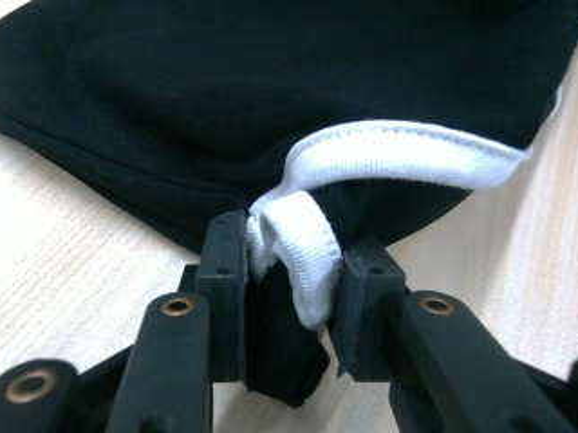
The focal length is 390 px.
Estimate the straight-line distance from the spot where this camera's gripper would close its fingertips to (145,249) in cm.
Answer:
4.2

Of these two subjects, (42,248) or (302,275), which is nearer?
(302,275)

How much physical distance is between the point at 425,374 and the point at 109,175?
3.72 inches

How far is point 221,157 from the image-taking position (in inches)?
4.53

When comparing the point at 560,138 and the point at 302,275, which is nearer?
the point at 302,275

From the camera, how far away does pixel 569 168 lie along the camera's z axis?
0.504 ft

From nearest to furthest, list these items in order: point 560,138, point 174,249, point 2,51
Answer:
point 174,249 < point 2,51 < point 560,138

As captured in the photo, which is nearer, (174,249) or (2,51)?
(174,249)

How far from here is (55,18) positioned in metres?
0.148

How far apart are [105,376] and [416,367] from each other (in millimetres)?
50

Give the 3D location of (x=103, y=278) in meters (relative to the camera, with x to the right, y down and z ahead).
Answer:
(-0.055, 0.019, 0.112)

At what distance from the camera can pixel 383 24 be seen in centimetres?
18.4

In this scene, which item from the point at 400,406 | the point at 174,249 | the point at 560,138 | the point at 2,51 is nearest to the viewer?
the point at 400,406

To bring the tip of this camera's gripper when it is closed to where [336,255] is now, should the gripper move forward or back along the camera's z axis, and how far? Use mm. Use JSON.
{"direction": "back", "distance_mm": 29}

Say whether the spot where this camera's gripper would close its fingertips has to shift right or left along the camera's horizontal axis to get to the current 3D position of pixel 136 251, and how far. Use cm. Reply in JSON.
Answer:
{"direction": "left", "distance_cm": 4.6}

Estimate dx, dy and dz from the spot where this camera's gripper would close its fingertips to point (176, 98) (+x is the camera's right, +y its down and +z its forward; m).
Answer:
(-0.033, -0.044, 0.004)

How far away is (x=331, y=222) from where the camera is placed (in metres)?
0.089

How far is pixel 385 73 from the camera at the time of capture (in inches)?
6.50

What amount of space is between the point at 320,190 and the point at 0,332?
0.312ft

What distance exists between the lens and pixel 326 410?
3.67 inches

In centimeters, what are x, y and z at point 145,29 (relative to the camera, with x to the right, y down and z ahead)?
(-6.3, -8.2, 16.7)

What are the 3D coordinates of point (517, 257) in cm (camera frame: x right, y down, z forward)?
(7.2, 1.3, 13.1)

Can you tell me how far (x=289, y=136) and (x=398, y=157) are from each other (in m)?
0.036

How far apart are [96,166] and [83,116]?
0.027 m

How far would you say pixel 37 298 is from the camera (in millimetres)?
106

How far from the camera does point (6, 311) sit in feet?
0.339
